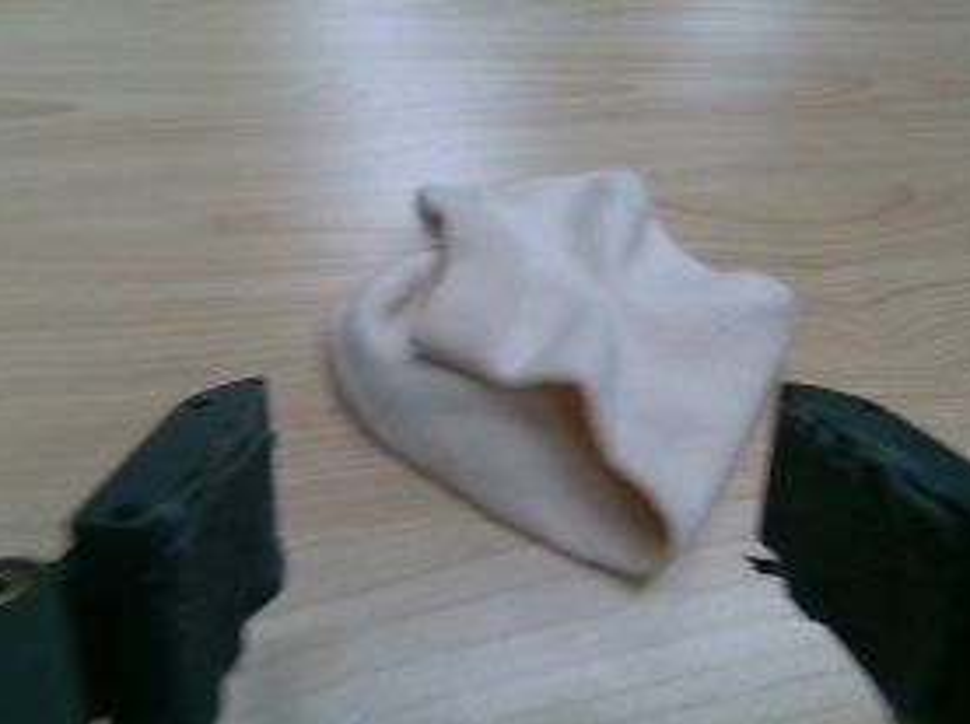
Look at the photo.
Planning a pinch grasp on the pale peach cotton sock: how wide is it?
8.5 cm
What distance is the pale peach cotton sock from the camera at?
15.9 cm
